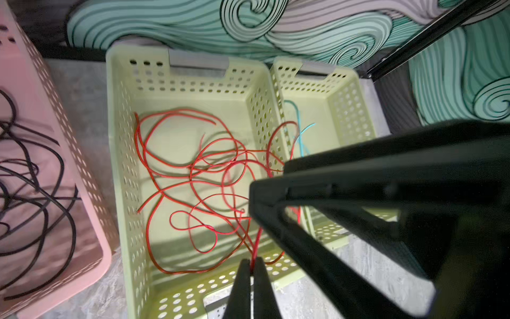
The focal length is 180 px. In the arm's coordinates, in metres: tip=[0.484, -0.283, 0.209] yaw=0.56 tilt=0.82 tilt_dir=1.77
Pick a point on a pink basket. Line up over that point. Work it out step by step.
Pink basket: pixel (96, 218)
Spot straight below the gripper: (202, 238)
Error right in the picture: about -0.106 m
Error up in the picture: about 0.025 m
Picture right, in the arm's axes = (cos(yaw), sin(yaw)) = (cos(0.56), sin(0.56)) = (0.847, 0.531)
Picture up, in the arm's axes = (-sin(yaw), cos(yaw)) = (-0.531, 0.847)
Move = error right * picture right + error up * picture up = -0.106 * (0.847, 0.531) + 0.025 * (-0.531, 0.847) = (-0.103, -0.035) m
Target = tip + move = (0.484, -0.283) + (-0.103, -0.035) = (0.381, -0.318) m
Length of the move = sqrt((-0.103)^2 + (-0.035)^2) = 0.109 m
Already lined up (within 0.02 m)? 0.109 >= 0.02, so no
